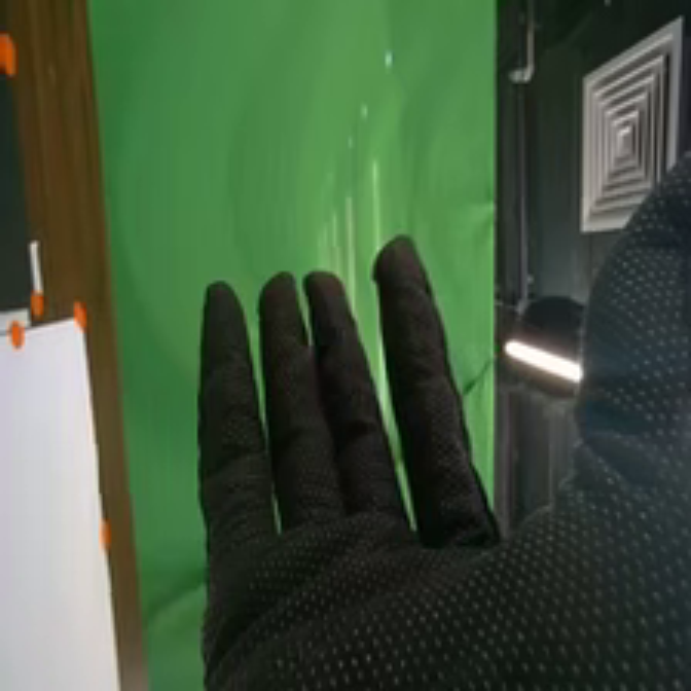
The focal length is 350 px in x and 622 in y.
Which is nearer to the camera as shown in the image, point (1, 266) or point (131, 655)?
point (1, 266)

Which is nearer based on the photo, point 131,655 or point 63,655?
point 63,655

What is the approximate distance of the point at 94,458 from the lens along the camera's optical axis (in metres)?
0.39

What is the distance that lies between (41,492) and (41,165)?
17.2 centimetres

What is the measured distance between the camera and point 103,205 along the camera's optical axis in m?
0.44

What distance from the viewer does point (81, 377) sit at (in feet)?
1.22

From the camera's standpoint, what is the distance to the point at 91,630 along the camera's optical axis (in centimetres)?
36.1

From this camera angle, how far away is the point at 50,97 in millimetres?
350

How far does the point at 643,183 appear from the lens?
1.60 metres

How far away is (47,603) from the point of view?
30.3 centimetres

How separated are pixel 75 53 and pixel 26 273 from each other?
18.6 centimetres

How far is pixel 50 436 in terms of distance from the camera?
0.32 m

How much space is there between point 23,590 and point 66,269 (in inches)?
6.93

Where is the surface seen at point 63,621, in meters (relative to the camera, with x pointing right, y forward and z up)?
(-0.265, 0.321, -0.146)

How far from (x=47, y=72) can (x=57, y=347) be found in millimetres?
157

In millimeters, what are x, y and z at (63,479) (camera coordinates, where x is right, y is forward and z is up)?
(-275, 332, -74)

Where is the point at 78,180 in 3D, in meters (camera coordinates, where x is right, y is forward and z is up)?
(-0.306, 0.390, 0.103)

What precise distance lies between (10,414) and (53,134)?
6.76 inches

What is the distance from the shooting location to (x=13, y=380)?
280mm

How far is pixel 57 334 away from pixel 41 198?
73 mm
